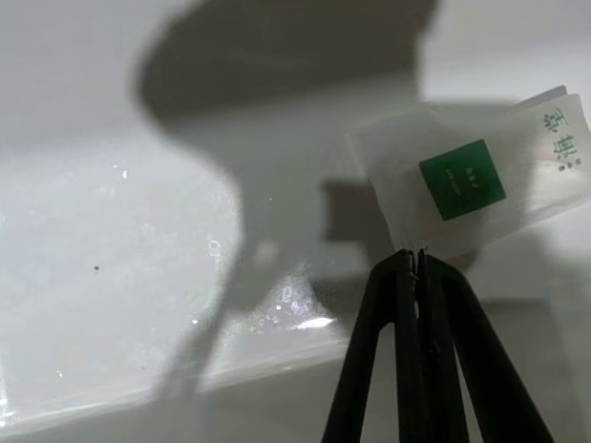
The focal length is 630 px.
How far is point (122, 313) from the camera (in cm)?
27.7
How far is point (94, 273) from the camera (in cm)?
27.0
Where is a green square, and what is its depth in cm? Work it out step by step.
Position in the image: (482, 174)
Edge pixels: (430, 193), (495, 168)
Span in pixels = sqrt((495 - 430)^2 + (193 - 168)^2) = 70 px
True span: about 2.8 cm
Depth = focal length * true span / span in pixels = 630 * 2.8 / 70 = 25.2 cm
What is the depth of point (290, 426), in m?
0.27
